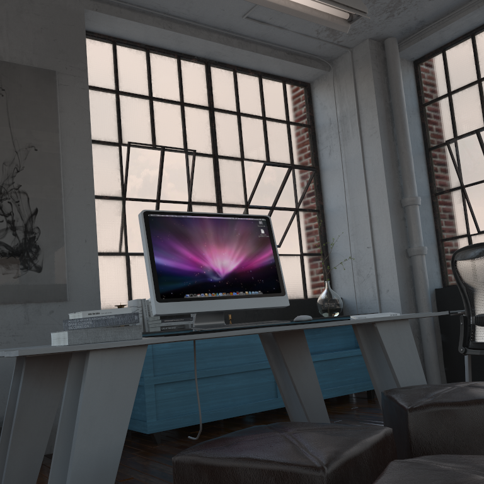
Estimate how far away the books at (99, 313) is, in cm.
204.4
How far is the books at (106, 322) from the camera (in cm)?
202.6
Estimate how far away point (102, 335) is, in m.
2.007
